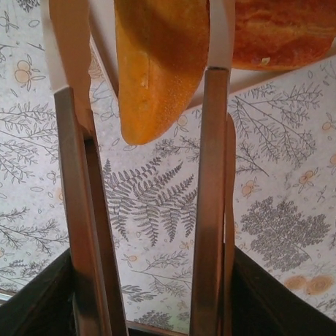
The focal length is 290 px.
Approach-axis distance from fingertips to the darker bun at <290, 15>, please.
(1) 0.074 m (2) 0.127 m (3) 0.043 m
(2)
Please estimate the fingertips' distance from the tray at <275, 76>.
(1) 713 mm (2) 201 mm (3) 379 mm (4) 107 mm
(2)
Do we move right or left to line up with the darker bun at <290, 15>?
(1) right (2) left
(1)
